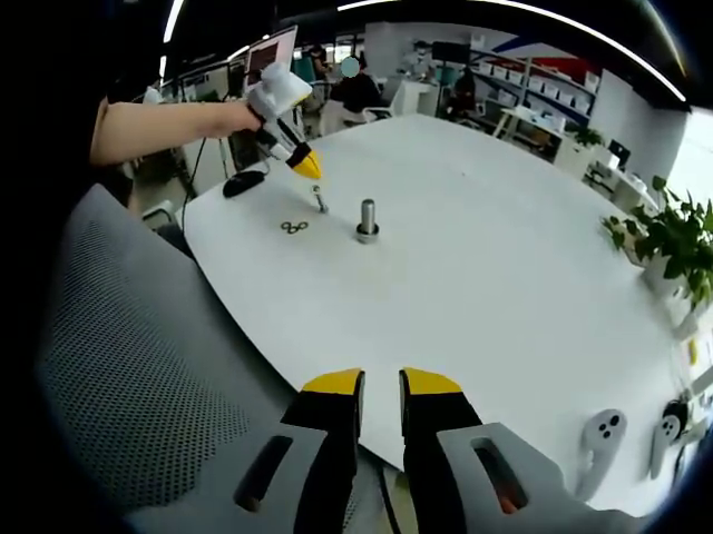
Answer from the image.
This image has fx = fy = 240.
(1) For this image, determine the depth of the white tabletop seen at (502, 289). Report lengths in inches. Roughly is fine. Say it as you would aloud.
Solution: Twelve inches.
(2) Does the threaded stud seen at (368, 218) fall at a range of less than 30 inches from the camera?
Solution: Yes.
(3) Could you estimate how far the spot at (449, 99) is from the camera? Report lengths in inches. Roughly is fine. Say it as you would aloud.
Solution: One hundred thirty-five inches.
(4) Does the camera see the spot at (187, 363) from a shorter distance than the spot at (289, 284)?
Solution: Yes.
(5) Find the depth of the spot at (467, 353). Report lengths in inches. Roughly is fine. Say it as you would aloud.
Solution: Ten inches.
